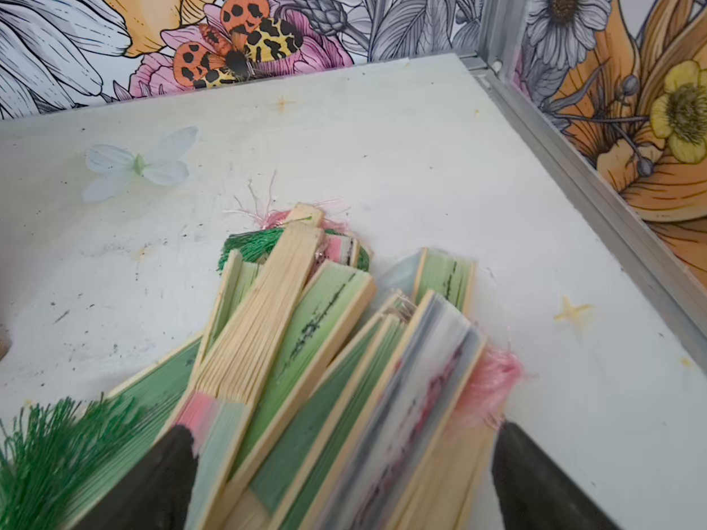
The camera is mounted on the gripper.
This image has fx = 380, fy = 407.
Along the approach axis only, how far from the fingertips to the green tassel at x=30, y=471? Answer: 3.0 cm.
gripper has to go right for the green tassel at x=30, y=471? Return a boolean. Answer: False
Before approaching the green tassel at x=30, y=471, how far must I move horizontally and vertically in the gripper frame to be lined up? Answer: 12.5 cm left; 6.2 cm down.
